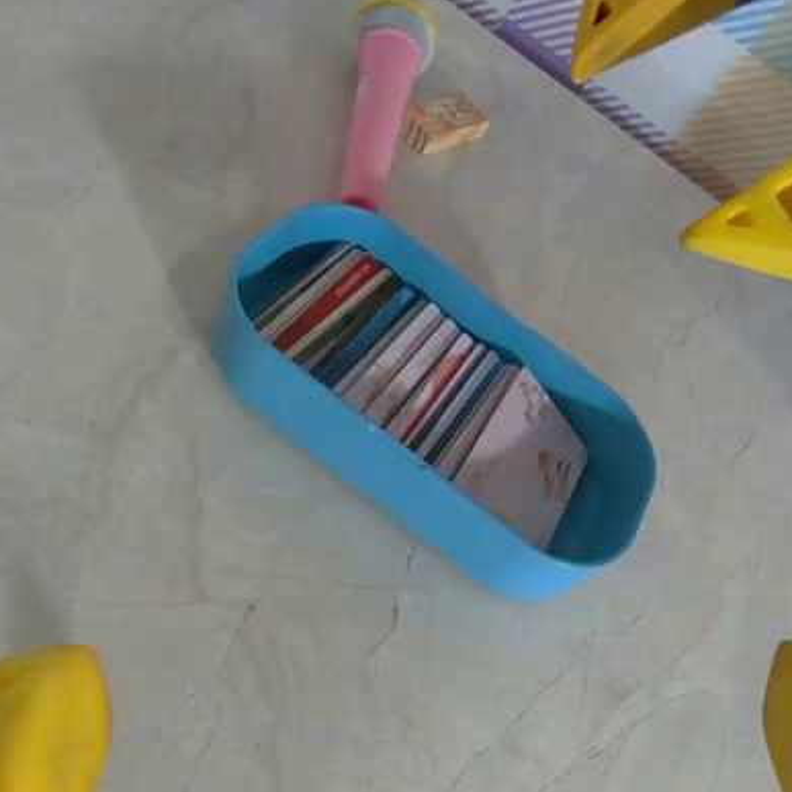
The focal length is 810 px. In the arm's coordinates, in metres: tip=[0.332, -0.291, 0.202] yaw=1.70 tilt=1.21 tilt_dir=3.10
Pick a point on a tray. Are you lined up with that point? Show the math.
Tray: pixel (400, 475)
Going straight down, the gripper lands: below the picture
Error right in the picture: about 0.052 m
Error up in the picture: about 0.134 m
Picture right, in the arm's axes = (cos(yaw), sin(yaw)) = (cos(1.70), sin(1.70)) = (-0.129, 0.992)
Picture up, in the arm's axes = (-sin(yaw), cos(yaw)) = (-0.992, -0.129)
Move = error right * picture right + error up * picture up = 0.052 * (-0.129, 0.992) + 0.134 * (-0.992, -0.129) = (-0.140, 0.034) m
New position = tip + move = (0.332, -0.291) + (-0.140, 0.034) = (0.192, -0.257) m
Distance to move = sqrt((-0.140)^2 + 0.034^2) = 0.144 m
Lined up (within 0.02 m)? 0.144 >= 0.02, so no
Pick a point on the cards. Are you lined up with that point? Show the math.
Cards: pixel (400, 363)
Going straight down, the gripper lands: below the picture
Error right in the picture: about 0.052 m
Error up in the picture: about 0.194 m
Picture right, in the arm's axes = (cos(yaw), sin(yaw)) = (cos(1.70), sin(1.70)) = (-0.129, 0.992)
Picture up, in the arm's axes = (-sin(yaw), cos(yaw)) = (-0.992, -0.129)
Move = error right * picture right + error up * picture up = 0.052 * (-0.129, 0.992) + 0.194 * (-0.992, -0.129) = (-0.199, 0.027) m
New position = tip + move = (0.332, -0.291) + (-0.199, 0.027) = (0.133, -0.264) m
Distance to move = sqrt((-0.199)^2 + 0.027^2) = 0.201 m
Lined up (within 0.02 m)? 0.201 >= 0.02, so no
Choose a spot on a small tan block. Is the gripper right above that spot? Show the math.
Small tan block: pixel (445, 125)
Going straight down, the gripper lands: below the picture
Error right in the picture: about 0.079 m
Error up in the picture: about 0.402 m
Picture right, in the arm's axes = (cos(yaw), sin(yaw)) = (cos(1.70), sin(1.70)) = (-0.129, 0.992)
Picture up, in the arm's axes = (-sin(yaw), cos(yaw)) = (-0.992, -0.129)
Move = error right * picture right + error up * picture up = 0.079 * (-0.129, 0.992) + 0.402 * (-0.992, -0.129) = (-0.409, 0.027) m
New position = tip + move = (0.332, -0.291) + (-0.409, 0.027) = (-0.077, -0.264) m
Distance to move = sqrt((-0.409)^2 + 0.027^2) = 0.410 m
Lined up (within 0.02 m)? 0.410 >= 0.02, so no
